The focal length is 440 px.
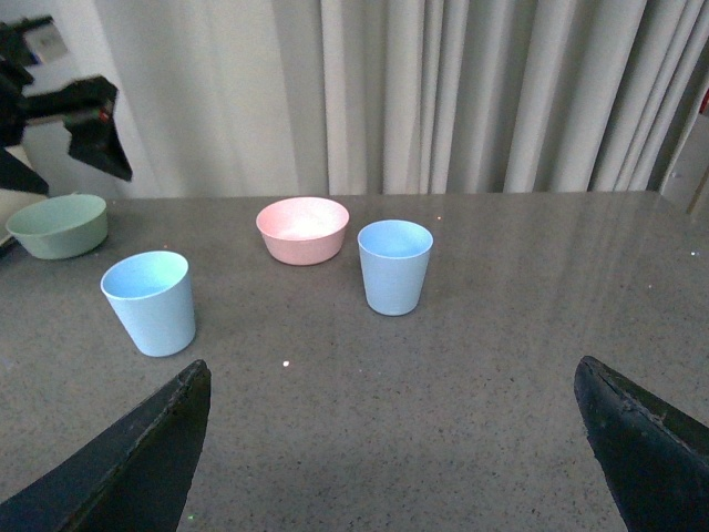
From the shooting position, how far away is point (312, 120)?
67.7 cm

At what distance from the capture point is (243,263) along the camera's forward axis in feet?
1.865

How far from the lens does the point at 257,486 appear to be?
12.50 inches

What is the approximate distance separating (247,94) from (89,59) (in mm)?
222

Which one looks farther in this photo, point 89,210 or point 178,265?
point 89,210

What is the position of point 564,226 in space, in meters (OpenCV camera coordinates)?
(0.309, -0.066, 0.647)

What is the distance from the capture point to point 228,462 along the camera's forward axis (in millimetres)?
333

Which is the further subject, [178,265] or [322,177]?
[322,177]

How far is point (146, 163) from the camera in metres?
0.710

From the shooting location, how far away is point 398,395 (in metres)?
0.386

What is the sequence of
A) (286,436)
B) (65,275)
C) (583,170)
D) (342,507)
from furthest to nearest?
(583,170) > (65,275) > (286,436) > (342,507)

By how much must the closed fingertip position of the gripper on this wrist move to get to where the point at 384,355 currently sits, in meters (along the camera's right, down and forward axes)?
(0.021, 0.059, 0.327)

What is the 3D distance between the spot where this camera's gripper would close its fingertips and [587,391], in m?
0.043

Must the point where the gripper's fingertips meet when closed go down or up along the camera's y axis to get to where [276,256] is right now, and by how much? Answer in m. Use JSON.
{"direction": "up", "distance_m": 0.041}

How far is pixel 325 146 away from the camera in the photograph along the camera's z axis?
710mm

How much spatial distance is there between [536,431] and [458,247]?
0.960 ft

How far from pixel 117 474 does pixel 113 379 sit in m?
0.391

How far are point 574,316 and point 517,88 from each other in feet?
1.261

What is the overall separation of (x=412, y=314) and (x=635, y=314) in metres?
0.243

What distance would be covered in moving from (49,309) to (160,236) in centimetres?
17.9

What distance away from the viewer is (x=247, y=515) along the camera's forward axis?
0.983 ft

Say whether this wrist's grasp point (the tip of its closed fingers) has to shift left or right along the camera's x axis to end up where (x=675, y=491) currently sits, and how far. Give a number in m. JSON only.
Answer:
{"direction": "right", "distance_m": 0.045}

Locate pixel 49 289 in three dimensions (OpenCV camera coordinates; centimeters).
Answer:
(-36.5, 2.2, 52.2)

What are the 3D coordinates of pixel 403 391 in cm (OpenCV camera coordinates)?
(4.3, 10.6, 38.9)

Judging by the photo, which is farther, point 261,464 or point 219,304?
point 219,304

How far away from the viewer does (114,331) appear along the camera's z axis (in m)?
0.459

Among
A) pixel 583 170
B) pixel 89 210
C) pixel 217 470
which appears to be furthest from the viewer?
pixel 583 170
